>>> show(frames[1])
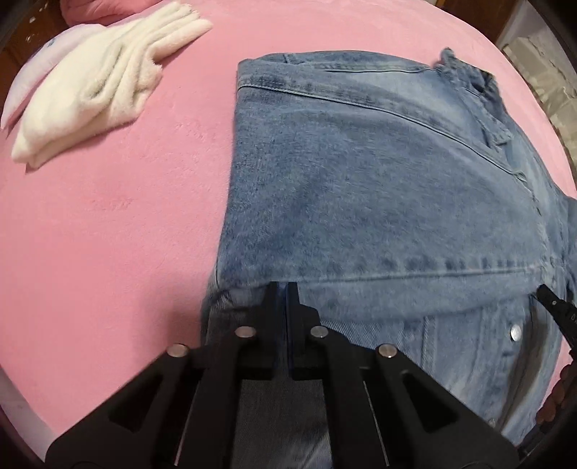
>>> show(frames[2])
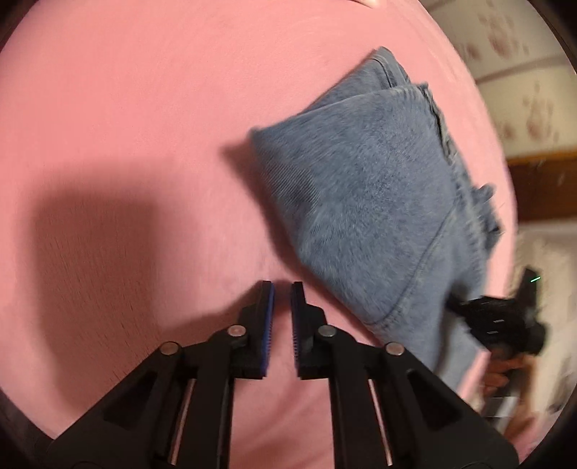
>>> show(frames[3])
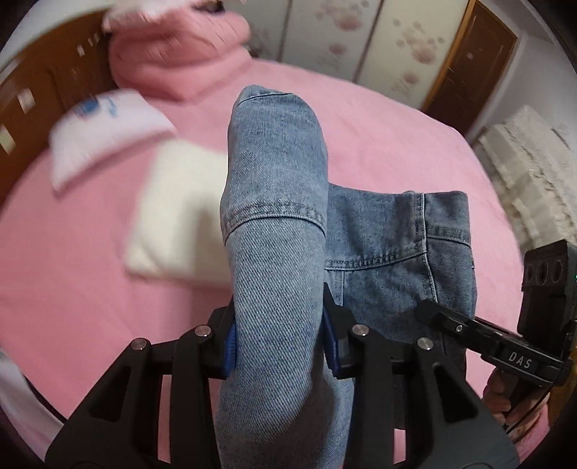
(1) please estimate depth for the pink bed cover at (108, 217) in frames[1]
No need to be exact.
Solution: I'd say 6 inches.
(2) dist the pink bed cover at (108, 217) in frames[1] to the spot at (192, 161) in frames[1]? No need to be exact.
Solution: Estimated: 4 inches.
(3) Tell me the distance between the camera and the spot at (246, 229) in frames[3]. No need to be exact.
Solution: That's 4 inches.
